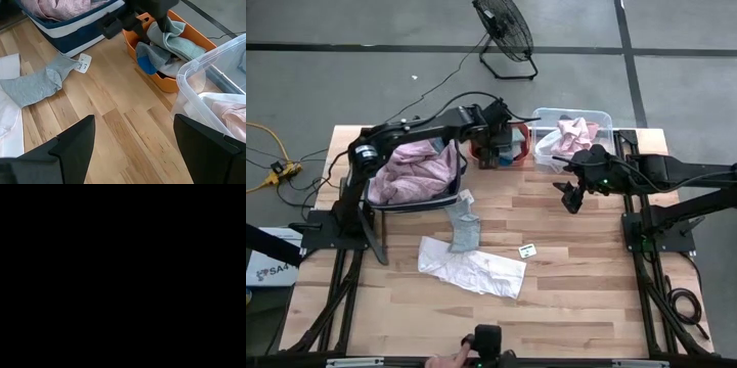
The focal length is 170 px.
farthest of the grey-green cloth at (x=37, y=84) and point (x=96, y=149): The grey-green cloth at (x=37, y=84).
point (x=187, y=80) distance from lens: 0.263m.
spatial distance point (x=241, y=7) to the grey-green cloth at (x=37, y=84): 2.350m.
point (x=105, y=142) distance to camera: 0.344m.
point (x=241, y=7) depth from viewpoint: 1.882m.
